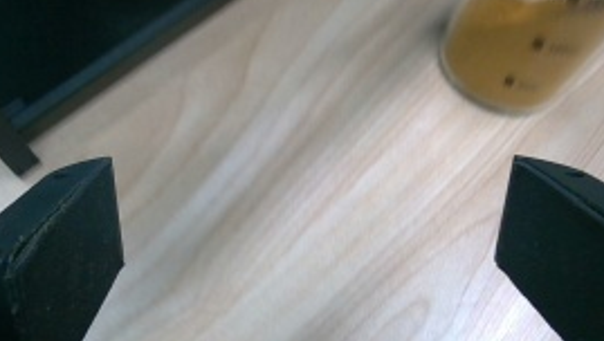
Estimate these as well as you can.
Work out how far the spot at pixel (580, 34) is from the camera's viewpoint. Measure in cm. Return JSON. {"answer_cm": 18.4}
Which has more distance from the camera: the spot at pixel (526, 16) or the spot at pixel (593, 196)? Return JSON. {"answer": "spot at pixel (526, 16)"}
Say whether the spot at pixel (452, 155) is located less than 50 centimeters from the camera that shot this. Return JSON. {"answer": true}
